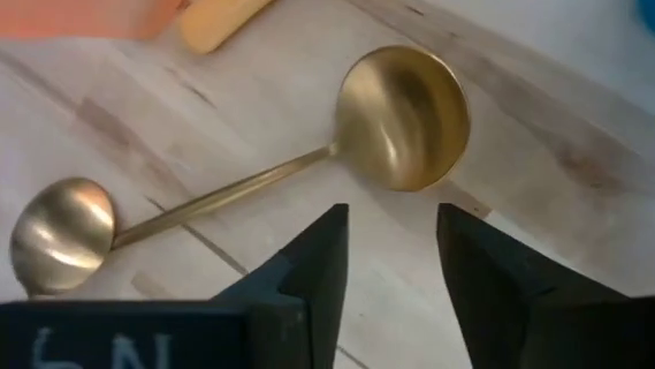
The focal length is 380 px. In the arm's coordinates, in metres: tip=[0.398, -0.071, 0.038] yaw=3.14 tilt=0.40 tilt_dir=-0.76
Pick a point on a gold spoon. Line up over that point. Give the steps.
Gold spoon: pixel (403, 120)
Where the gripper would land: (421, 199)
Error right in the image ≈ -0.003 m
Error up in the image ≈ 0.029 m
Image right, in the arm's axes = (cos(yaw), sin(yaw)) = (cos(3.14), sin(3.14)) = (-1.000, 0.002)
Image up, in the arm's axes = (-sin(yaw), cos(yaw)) = (-0.002, -1.000)
Move = error right × image right + error up × image up = -0.003 × (-1.000, 0.002) + 0.029 × (-0.002, -1.000) = (0.003, -0.029) m
Goal = tip + move = (0.398, -0.071) + (0.003, -0.029) = (0.401, -0.100) m
Length of the move = √(0.003² + (-0.029)²) = 0.029 m
Lined up before the move (within 0.02 m)? 0.029 ≥ 0.02, so no
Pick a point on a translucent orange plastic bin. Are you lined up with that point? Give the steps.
Translucent orange plastic bin: pixel (106, 12)
Where the gripper would land: (421, 199)
Error right in the image ≈ -0.126 m
Error up in the image ≈ 0.074 m
Image right, in the arm's axes = (cos(yaw), sin(yaw)) = (cos(3.14), sin(3.14)) = (-1.000, 0.002)
Image up, in the arm's axes = (-sin(yaw), cos(yaw)) = (-0.002, -1.000)
Move = error right × image right + error up × image up = -0.126 × (-1.000, 0.002) + 0.074 × (-0.002, -1.000) = (0.126, -0.074) m
Goal = tip + move = (0.398, -0.071) + (0.126, -0.074) = (0.524, -0.145) m
Length of the move = √(0.126² + (-0.074)²) = 0.146 m
Lined up (within 0.02 m)? 0.146 ≥ 0.02, so no
